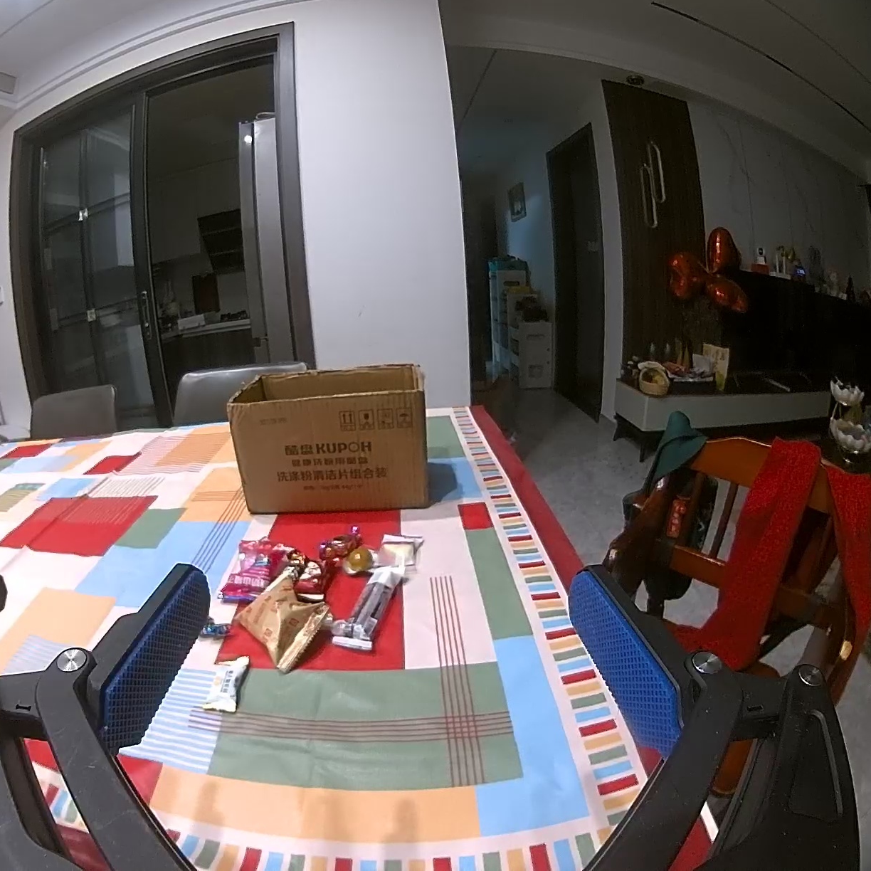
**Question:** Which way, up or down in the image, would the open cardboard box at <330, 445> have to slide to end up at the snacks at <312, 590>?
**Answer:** down

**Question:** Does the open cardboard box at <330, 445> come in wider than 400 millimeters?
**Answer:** no

